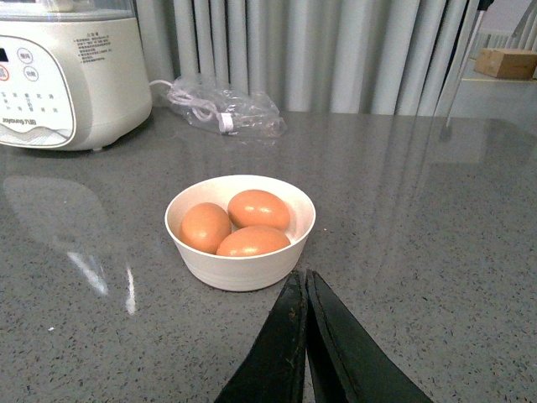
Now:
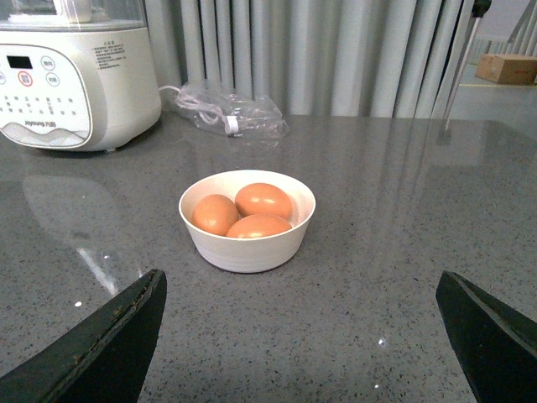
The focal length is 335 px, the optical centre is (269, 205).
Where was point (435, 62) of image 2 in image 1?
[440, 57]
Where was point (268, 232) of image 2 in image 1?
[263, 250]
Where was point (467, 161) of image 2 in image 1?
[474, 163]
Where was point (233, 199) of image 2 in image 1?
[226, 208]
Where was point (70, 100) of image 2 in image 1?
[51, 96]
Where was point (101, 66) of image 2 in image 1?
[84, 60]
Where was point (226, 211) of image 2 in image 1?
[218, 222]
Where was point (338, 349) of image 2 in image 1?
hidden
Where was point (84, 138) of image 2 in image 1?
[67, 137]
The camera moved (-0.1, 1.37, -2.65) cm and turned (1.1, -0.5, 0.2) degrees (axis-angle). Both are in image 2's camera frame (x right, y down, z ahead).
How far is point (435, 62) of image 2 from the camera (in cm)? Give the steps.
Match in image 1: (440, 57)
Lens distortion: small
Corrected for the turn = (440, 57) rotated by (-1.1, 0.5, -0.2) degrees = (442, 63)
Shift in x = 442 - 435 = 7 px, too small to triangulate
Estimated depth ≈ 63.5 cm
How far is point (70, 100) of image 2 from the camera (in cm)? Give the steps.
Match in image 1: (51, 96)
Lens distortion: small
Corrected for the turn = (51, 96) rotated by (-1.1, 0.5, -0.2) degrees = (56, 104)
Shift in x = 56 - 70 = -14 px
Pixels from centre = 56 - 269 = -213 px
Depth = (focal length * move right - pixels from centre * move ahead) / shift = (335 * (-0.1) - (-213) * (-2.65)) / (-14) = (-33.5 - 564.45) / (-14) = -597.95 / (-14) = 42.7 cm
